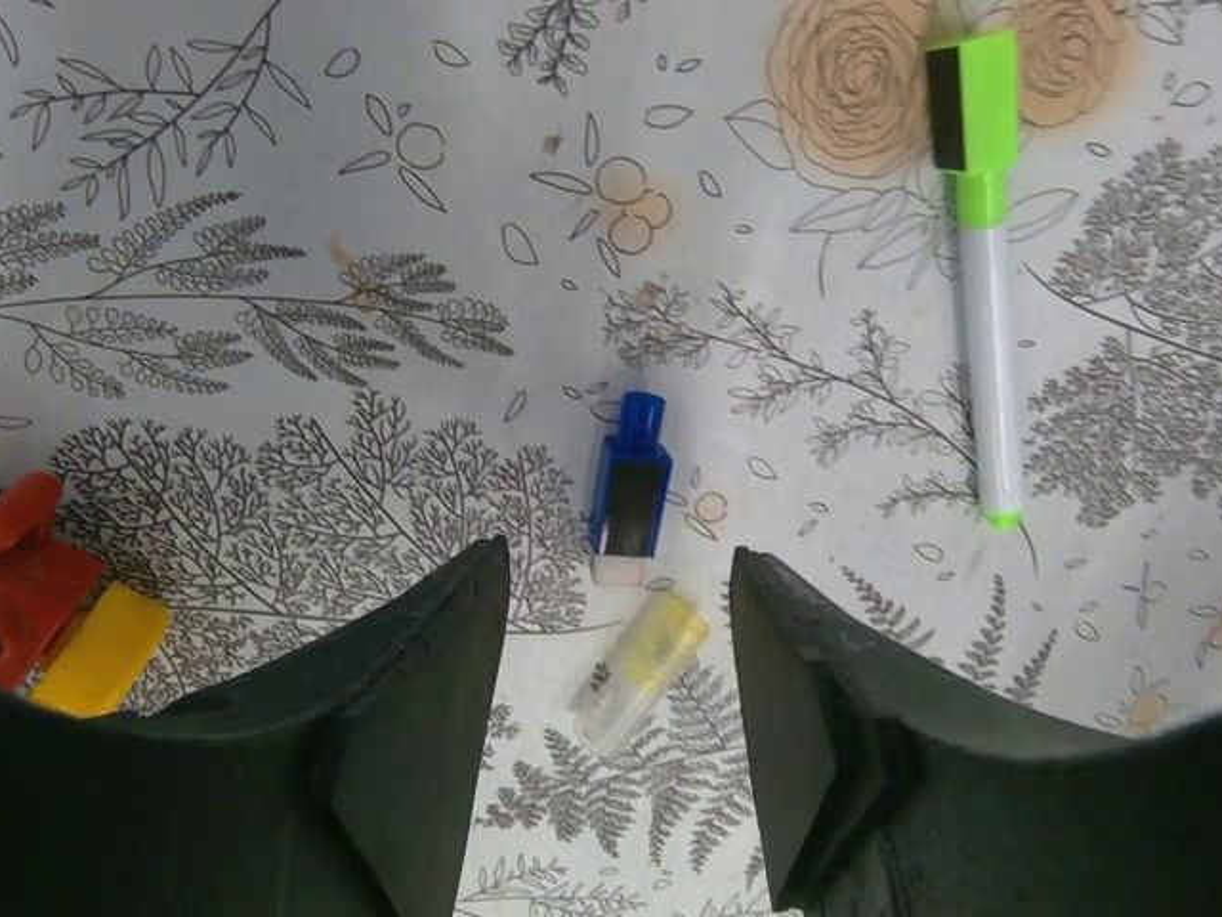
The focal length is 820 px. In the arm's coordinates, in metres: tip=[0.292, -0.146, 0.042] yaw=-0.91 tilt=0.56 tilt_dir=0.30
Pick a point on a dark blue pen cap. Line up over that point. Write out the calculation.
Dark blue pen cap: at (640, 405)
Spot straight below the gripper: (592, 525)
Error right in the image: about 0.010 m
Error up in the image: about 0.024 m
Image right, in the arm's axes = (cos(yaw), sin(yaw)) = (cos(-0.91), sin(-0.91)) = (0.614, -0.790)
Image up, in the arm's axes = (-sin(yaw), cos(yaw)) = (0.790, 0.614)
Move = error right * image right + error up * image up = 0.010 * (0.614, -0.790) + 0.024 * (0.790, 0.614) = (0.025, 0.007) m
Goal = tip + move = (0.292, -0.146) + (0.025, 0.007) = (0.317, -0.139) m
Distance to move = sqrt(0.025^2 + 0.007^2) = 0.026 m
Lined up before the move (within 0.02 m)? 0.026 >= 0.02, so no
